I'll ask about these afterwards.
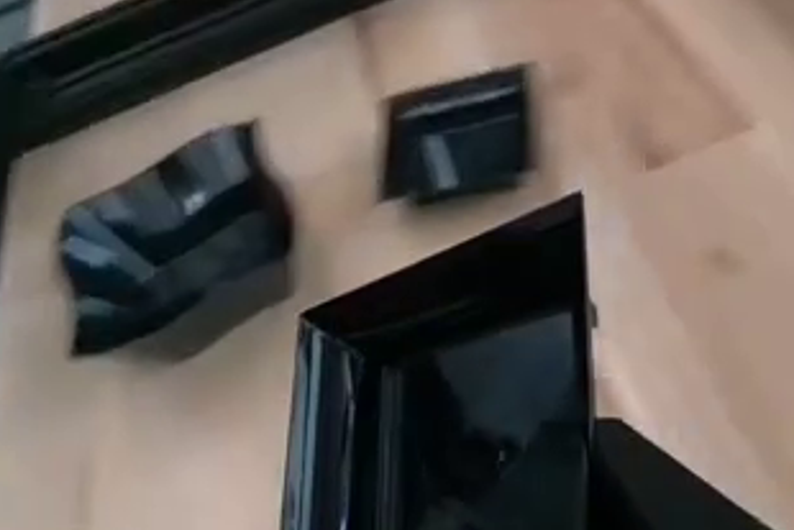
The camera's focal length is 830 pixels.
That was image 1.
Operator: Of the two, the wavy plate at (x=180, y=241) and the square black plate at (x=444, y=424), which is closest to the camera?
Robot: The square black plate is the nearer one.
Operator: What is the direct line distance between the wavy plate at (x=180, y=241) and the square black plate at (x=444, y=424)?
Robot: Estimated: 0.208 m.
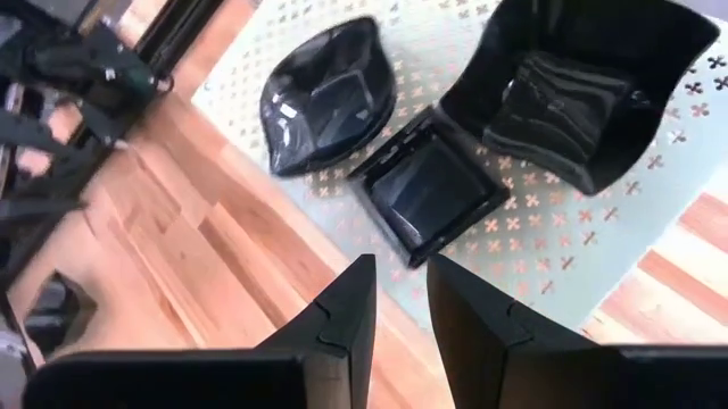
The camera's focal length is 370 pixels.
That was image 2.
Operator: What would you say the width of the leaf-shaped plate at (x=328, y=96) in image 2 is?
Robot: I'd put it at 0.089 m.
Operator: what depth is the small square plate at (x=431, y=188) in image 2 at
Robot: It's 0.201 m away.
